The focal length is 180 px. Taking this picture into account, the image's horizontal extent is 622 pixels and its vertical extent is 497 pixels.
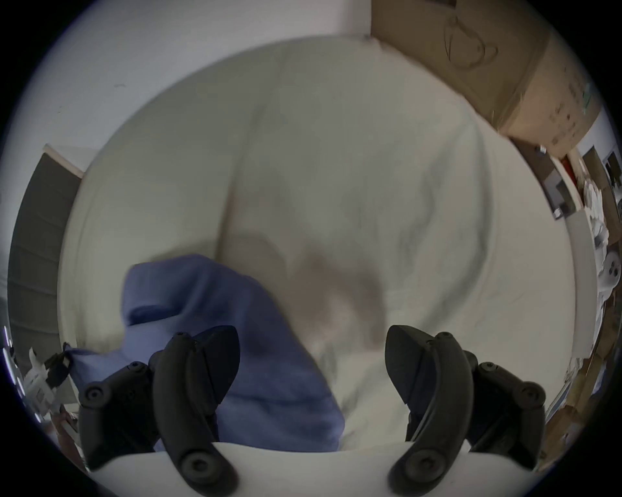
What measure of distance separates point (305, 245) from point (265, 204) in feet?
0.145

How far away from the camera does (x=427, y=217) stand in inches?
4.62

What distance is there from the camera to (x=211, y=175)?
145 mm

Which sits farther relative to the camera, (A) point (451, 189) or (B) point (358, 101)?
(B) point (358, 101)

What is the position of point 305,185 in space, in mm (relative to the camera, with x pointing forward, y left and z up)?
(132, 4, 47)

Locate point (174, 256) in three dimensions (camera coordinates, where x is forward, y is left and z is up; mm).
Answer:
(128, 116, -6)

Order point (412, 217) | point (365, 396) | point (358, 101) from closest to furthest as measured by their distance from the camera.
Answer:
point (365, 396) → point (412, 217) → point (358, 101)

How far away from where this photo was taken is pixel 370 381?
9.5cm

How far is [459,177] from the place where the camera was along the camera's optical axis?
12.3cm

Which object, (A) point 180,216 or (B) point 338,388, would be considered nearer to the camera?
(B) point 338,388

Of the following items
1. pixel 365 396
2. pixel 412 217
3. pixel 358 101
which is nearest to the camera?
pixel 365 396

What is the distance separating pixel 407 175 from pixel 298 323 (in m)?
0.136

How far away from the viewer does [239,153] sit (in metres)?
0.148

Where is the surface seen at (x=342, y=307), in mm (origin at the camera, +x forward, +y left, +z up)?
(109, -20, -36)

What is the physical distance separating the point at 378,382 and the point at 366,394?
1.2 centimetres

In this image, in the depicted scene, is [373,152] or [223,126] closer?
[373,152]

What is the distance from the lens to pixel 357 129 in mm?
143

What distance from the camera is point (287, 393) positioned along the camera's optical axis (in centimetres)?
9.3

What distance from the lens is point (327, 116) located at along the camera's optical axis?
15.0cm

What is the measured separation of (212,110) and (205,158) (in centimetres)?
10.3

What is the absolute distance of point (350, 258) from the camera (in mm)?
116

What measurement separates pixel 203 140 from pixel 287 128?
0.100m

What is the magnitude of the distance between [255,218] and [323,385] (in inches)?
4.86
